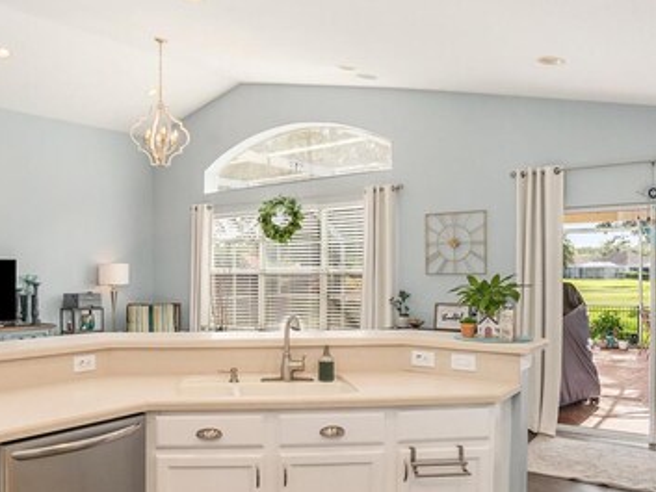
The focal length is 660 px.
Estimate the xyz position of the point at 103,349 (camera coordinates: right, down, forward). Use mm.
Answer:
(-1101, 509, 3082)

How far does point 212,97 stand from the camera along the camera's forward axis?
7915 mm

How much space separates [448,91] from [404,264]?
1.66 metres

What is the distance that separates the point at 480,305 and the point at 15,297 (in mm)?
5292

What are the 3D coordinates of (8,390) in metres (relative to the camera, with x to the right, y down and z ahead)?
(-1.40, 0.63, 2.69)

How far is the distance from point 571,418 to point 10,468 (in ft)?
16.6

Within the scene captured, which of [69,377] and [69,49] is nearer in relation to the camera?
[69,377]

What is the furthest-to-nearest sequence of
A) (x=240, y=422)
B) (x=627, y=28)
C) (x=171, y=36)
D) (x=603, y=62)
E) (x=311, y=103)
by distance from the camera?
1. (x=311, y=103)
2. (x=171, y=36)
3. (x=603, y=62)
4. (x=627, y=28)
5. (x=240, y=422)

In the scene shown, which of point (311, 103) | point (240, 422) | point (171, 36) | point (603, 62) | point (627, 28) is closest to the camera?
point (240, 422)

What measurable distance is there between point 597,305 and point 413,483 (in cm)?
383

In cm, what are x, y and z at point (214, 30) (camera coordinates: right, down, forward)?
(-86, -161, 492)

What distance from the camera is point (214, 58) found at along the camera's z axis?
6.15 m

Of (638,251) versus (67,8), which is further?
(638,251)

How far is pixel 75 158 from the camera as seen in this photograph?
299 inches

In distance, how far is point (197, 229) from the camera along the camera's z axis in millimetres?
7965

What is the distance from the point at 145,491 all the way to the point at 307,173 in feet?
17.1

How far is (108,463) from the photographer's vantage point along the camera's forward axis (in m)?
2.37

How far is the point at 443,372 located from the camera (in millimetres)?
3312

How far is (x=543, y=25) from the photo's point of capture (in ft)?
12.3

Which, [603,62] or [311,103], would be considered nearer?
[603,62]

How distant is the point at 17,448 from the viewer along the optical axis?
6.90 feet

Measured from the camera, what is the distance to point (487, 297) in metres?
3.31

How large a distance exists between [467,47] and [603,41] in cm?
85
